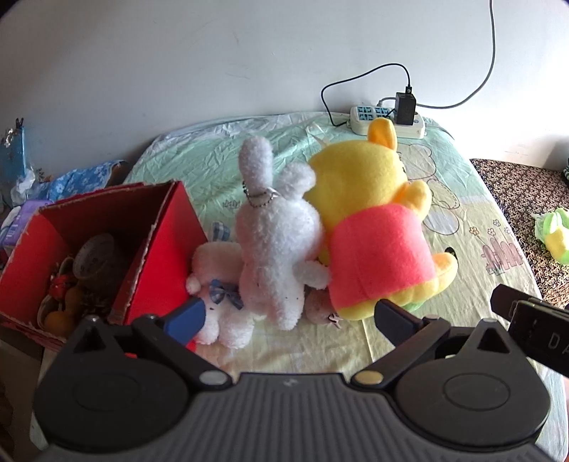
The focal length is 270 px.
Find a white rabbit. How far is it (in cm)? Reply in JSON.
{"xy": [274, 242], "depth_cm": 20.9}
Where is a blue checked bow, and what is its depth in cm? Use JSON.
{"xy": [217, 284], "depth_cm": 26.1}
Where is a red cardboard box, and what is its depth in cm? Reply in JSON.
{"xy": [167, 245], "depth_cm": 22.9}
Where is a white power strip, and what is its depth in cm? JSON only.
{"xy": [409, 131], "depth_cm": 48.9}
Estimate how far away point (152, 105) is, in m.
0.553
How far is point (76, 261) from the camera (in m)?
0.280
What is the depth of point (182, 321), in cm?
10.8
